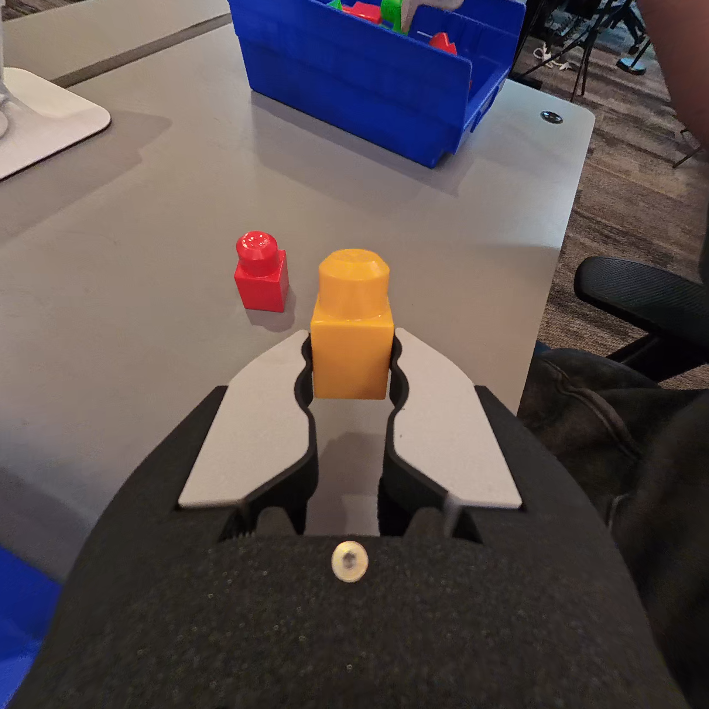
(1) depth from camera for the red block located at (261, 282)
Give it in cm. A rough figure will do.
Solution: 21 centimeters
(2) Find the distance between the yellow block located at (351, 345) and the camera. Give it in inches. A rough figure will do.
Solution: 4 inches
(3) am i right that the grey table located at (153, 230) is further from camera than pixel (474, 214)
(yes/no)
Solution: no
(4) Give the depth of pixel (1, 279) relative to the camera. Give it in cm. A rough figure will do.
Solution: 22 centimeters
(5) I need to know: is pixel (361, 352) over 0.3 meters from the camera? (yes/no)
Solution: no
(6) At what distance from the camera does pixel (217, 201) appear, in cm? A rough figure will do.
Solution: 29 centimeters
